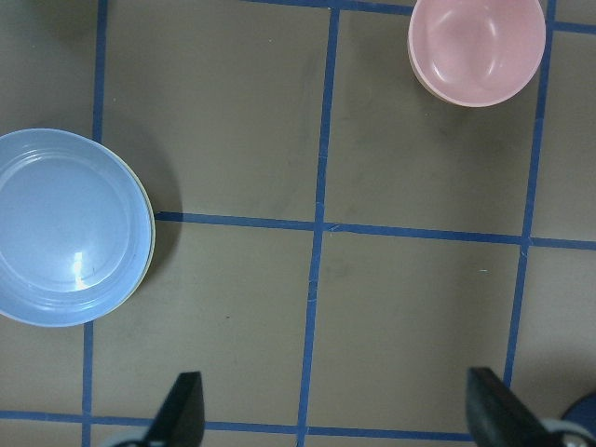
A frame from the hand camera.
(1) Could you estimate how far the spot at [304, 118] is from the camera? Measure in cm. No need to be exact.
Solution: About 47 cm.
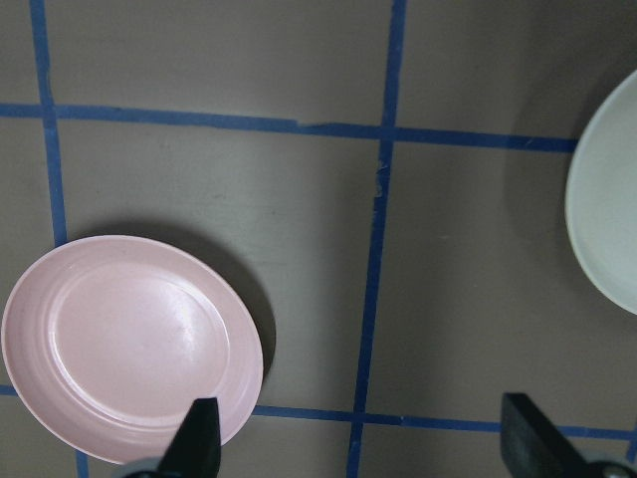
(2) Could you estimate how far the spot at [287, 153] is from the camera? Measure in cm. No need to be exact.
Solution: About 33 cm.
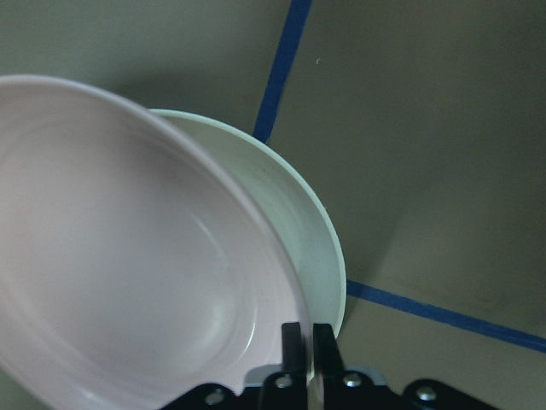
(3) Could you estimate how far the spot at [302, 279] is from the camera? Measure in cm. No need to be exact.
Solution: About 24 cm.
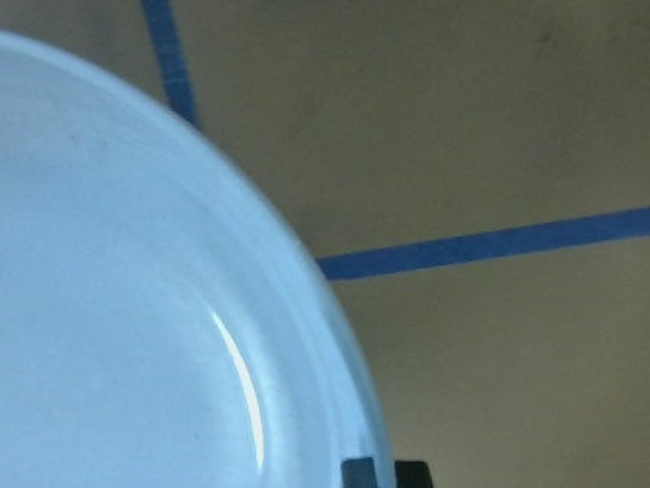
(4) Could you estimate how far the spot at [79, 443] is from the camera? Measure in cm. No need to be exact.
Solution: About 20 cm.
